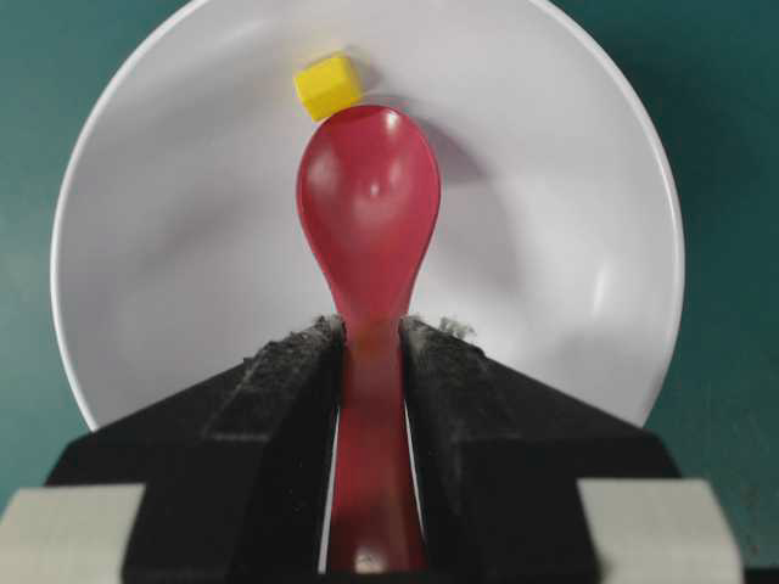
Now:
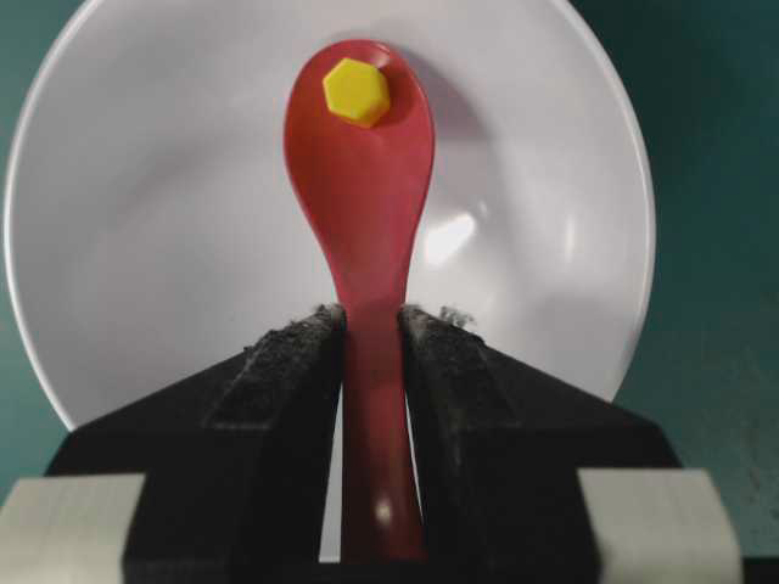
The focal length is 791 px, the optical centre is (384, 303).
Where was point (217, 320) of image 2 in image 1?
[237, 332]
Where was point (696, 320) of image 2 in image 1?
[705, 379]
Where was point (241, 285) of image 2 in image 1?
[264, 300]
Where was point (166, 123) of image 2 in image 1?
[215, 133]
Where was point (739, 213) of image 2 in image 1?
[751, 280]
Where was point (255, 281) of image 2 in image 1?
[277, 299]
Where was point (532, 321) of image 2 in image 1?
[549, 361]
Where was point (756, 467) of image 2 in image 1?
[754, 531]
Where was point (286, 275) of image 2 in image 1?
[309, 296]
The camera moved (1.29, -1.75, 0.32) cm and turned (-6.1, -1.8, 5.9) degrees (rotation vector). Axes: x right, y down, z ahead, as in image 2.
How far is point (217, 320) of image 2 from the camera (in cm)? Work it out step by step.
Match in image 1: (237, 332)
Lens distortion: small
With the camera's turn undone = (237, 332) rotated by (6.1, 1.8, -5.9) degrees = (262, 262)
Shift in y = 262 - 320 = -58 px
Pixels from centre = 262 - 303 = -41 px
Depth = (focal length * move down - pixels from centre * move ahead) / shift = (791 * (-1.75) - (-41) * 0.32) / (-58) = (-1384.25 - (-13.12)) / (-58) = -1371.13 / (-58) = 23.6 cm
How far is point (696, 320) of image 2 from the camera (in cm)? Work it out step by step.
Match in image 1: (705, 379)
Lens distortion: small
With the camera's turn undone = (705, 379) rotated by (6.1, 1.8, -5.9) degrees = (735, 260)
Shift in y = 260 - 320 = -60 px
Pixels from centre = 260 - 303 = -43 px
Depth = (focal length * move down - pixels from centre * move ahead) / shift = (791 * (-1.75) - (-43) * 0.32) / (-60) = (-1384.25 - (-13.76)) / (-60) = -1370.49 / (-60) = 22.8 cm
